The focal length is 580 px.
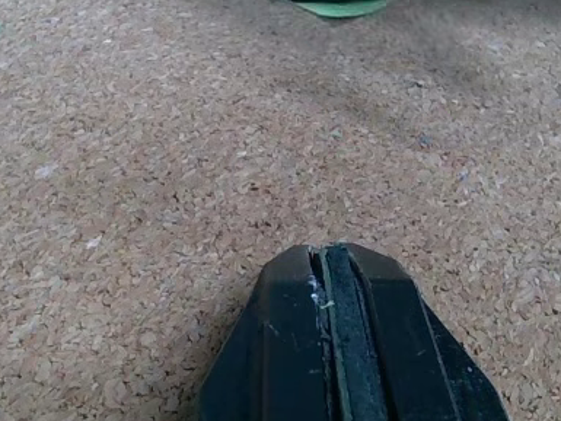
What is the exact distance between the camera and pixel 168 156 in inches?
5.07

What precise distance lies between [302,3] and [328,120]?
0.056 meters

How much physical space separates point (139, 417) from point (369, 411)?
43 mm

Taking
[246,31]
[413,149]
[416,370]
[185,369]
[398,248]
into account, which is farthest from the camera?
[246,31]

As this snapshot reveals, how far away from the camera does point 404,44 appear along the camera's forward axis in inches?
6.56

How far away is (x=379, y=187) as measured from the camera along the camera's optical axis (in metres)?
0.127

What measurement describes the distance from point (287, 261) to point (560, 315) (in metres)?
0.056

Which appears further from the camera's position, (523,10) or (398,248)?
(523,10)

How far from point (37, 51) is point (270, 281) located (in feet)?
0.362

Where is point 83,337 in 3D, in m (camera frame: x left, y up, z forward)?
(0.034, -0.022, 0.098)

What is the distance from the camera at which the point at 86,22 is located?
0.164 m

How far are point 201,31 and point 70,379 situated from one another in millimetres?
108

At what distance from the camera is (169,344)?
0.098 metres

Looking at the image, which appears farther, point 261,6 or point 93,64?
point 261,6

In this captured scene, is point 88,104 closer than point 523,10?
Yes

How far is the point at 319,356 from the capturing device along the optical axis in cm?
6.6

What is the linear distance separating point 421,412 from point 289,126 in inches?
3.53

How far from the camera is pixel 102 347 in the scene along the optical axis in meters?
0.097

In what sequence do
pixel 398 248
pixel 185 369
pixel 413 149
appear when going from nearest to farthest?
pixel 185 369
pixel 398 248
pixel 413 149

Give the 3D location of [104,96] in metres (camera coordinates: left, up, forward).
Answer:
(0.044, 0.028, 0.142)

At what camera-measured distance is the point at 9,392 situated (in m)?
0.090

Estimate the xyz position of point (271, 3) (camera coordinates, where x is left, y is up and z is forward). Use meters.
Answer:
(0.003, 0.064, 0.177)

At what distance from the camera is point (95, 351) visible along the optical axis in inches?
3.78
